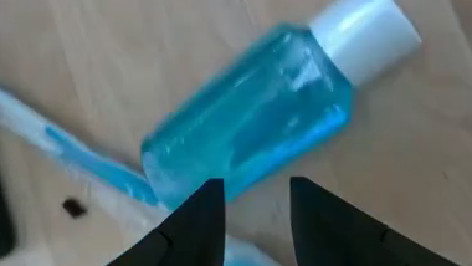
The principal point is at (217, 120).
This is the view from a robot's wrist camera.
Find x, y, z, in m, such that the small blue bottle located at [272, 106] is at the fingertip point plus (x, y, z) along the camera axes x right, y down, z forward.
(0.006, -0.023, 0.008)
